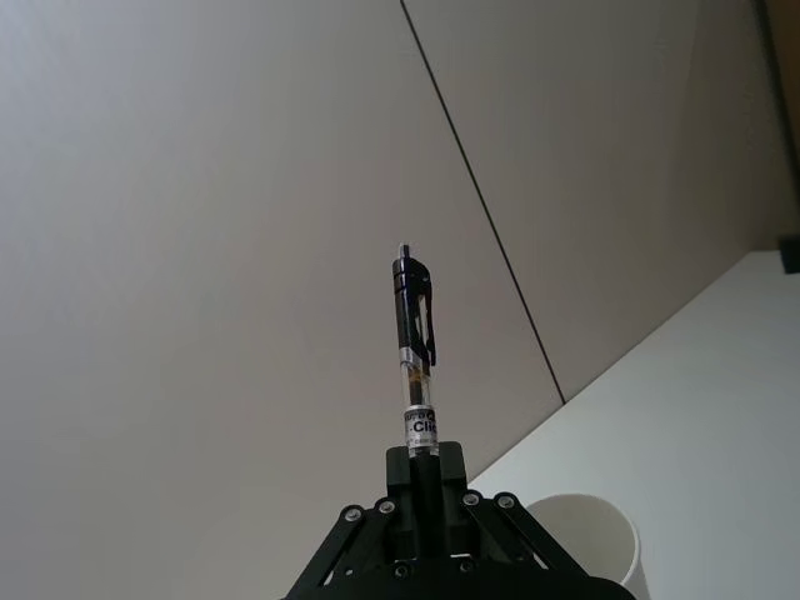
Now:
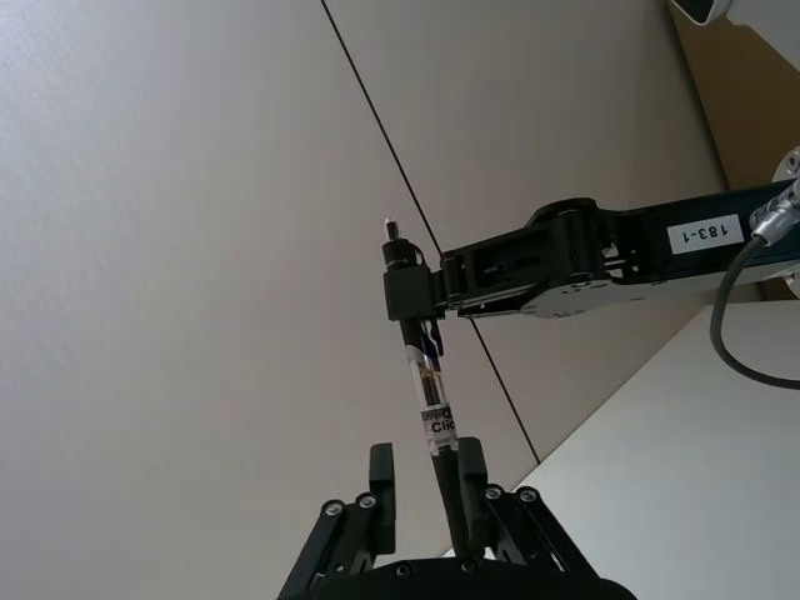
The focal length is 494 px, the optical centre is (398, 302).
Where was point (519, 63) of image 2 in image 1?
out of view
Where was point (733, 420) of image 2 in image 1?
[772, 370]
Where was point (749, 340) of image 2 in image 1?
[797, 289]
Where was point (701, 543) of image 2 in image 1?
[728, 487]
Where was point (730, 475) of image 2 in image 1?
[764, 424]
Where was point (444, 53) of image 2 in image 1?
out of view
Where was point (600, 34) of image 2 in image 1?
out of view
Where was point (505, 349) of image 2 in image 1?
[538, 286]
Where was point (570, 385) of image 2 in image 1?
[602, 327]
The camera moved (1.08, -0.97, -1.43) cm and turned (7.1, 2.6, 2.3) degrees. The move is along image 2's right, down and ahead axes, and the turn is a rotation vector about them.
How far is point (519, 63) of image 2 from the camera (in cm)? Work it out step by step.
Match in image 1: out of view, so can't triangulate
Depth by eye ≈ 69.1 cm
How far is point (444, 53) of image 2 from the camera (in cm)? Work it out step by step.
Match in image 1: out of view, so can't triangulate
Depth by eye ≈ 62.9 cm
